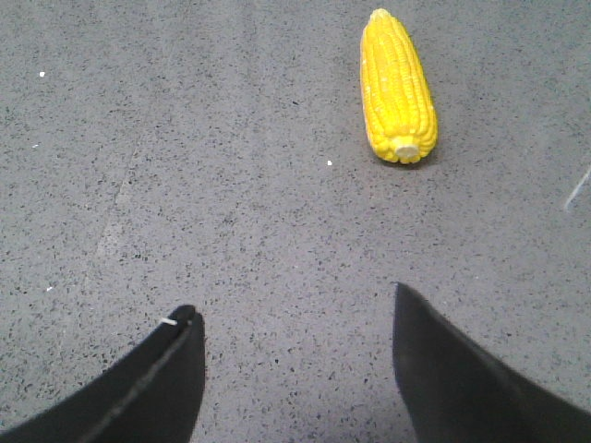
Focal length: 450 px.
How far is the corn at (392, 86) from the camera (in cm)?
33.6
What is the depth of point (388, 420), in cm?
24.7
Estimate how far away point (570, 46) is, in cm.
44.8
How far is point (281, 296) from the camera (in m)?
0.288
